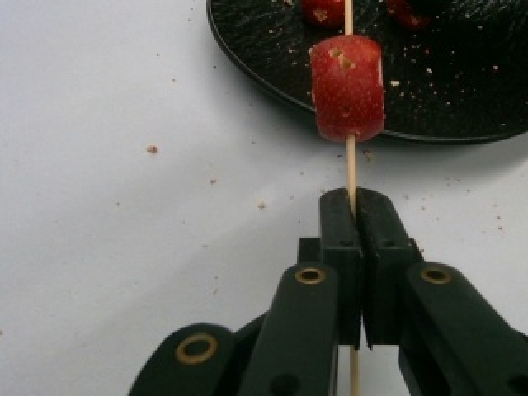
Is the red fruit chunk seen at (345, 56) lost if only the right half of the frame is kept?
no
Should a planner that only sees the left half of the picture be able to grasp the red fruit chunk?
no
